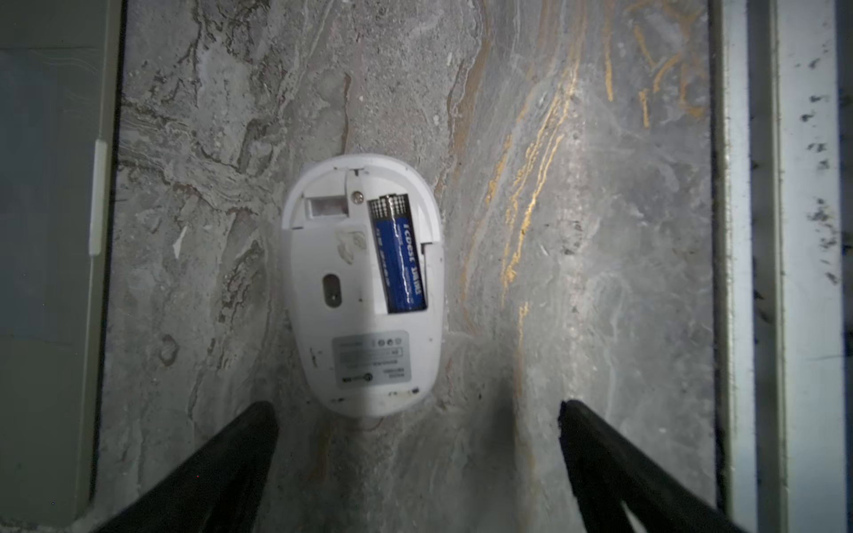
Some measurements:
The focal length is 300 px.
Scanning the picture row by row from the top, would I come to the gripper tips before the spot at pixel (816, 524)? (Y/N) Y.
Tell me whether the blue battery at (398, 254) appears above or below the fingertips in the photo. In the photo, the blue battery at (398, 254) is above the fingertips.
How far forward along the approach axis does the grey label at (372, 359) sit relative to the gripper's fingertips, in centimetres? I'd say 2.2 cm.
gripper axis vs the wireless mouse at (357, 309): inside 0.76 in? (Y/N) N
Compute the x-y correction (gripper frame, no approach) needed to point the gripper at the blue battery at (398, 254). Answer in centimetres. It's 0.8 cm to the left and 3.8 cm up in the gripper's frame.
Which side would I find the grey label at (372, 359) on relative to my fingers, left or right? Easy: left.
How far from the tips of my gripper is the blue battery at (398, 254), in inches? roughly 2.1 in
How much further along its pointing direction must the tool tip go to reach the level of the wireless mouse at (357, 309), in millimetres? Roughly 28 mm ahead of the tips.
